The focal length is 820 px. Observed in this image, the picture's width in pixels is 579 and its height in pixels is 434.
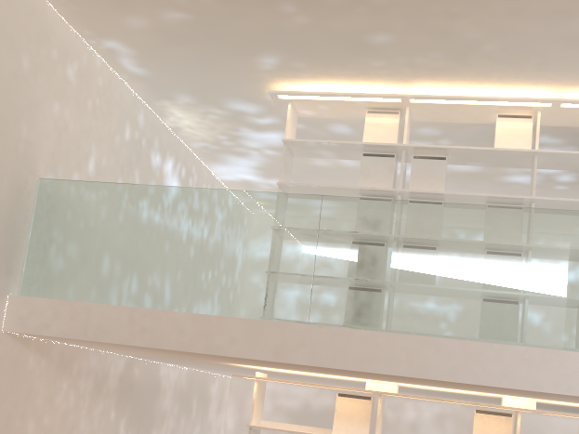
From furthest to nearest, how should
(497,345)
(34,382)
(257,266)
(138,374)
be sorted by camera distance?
(138,374)
(34,382)
(257,266)
(497,345)

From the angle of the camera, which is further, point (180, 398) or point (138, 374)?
point (180, 398)

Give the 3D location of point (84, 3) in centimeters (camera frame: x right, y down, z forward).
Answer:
(-128, -133, 515)

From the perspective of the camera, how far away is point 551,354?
13.9 ft

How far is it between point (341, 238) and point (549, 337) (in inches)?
48.6

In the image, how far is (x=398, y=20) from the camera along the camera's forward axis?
4.93 m

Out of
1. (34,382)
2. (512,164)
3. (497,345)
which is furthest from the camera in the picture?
(512,164)

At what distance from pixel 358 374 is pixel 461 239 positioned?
3.18ft

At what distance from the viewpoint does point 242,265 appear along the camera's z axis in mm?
4789

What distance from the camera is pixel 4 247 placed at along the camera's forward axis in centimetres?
484

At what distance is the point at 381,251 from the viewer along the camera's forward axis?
465 cm

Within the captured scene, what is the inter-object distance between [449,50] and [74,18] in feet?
7.90

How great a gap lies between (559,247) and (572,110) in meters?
1.64

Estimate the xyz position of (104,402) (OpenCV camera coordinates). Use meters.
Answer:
(-1.46, 1.46, 6.38)

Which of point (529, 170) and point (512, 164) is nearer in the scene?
point (512, 164)

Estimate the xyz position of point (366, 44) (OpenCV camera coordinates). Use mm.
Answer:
(484, -1089, 5281)

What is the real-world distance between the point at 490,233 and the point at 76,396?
10.5 feet

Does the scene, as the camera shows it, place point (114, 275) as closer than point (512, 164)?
Yes

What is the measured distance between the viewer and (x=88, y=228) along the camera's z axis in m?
5.03

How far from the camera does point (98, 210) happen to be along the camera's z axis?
5.05m

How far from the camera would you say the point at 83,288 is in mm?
4946

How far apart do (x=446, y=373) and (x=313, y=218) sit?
1.15 meters

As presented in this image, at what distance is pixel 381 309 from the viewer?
4572 mm
